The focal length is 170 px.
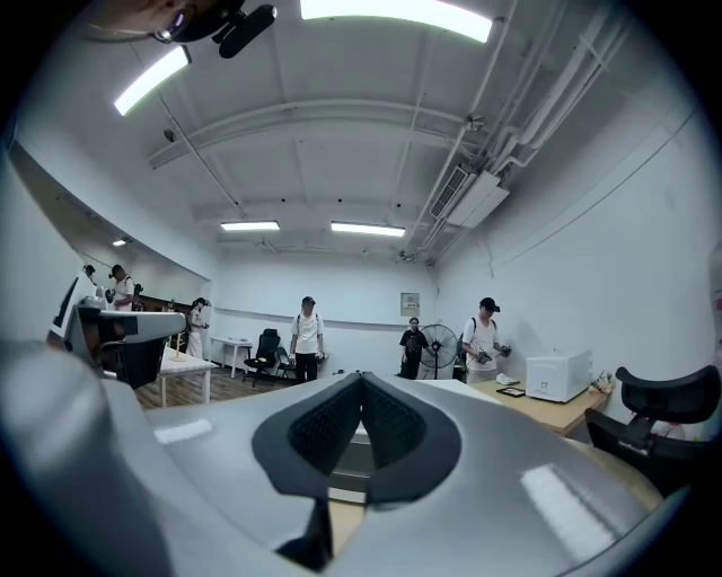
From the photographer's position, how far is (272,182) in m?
2.482

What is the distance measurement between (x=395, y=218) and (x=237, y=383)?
4.583 m

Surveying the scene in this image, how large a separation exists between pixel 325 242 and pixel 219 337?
369.7 cm

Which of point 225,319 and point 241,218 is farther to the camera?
point 225,319

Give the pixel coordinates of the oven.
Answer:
(355,456)

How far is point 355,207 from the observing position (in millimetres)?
3077

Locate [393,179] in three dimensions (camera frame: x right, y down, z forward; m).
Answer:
(0.539, -1.735, 2.430)

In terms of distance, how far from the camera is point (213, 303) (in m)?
3.682

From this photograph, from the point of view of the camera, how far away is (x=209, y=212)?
9.581 feet

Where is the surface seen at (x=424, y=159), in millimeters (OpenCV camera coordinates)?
(944, -1858, 2021)

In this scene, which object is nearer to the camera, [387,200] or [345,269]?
[387,200]

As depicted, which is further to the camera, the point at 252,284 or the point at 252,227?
the point at 252,284

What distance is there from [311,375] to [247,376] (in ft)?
6.457

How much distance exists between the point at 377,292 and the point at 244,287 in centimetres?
341.4

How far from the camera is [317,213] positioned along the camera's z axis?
322.9 cm

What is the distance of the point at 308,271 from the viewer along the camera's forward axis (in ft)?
13.418

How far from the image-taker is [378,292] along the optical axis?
407.3 cm

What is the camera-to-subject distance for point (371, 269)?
4194 millimetres
